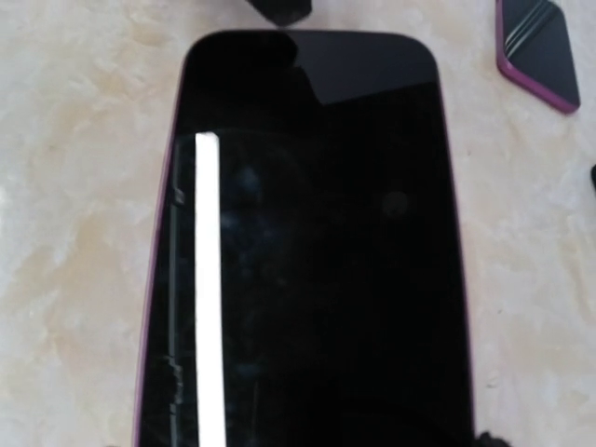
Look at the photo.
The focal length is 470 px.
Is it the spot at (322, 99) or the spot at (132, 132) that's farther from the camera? The spot at (132, 132)
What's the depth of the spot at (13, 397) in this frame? 14.0 centimeters
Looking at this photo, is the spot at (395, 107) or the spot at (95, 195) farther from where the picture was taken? The spot at (95, 195)
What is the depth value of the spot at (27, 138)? 18.1 centimeters
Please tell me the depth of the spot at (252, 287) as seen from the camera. 10.1 centimeters
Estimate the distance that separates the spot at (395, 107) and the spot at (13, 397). 15.0 centimeters
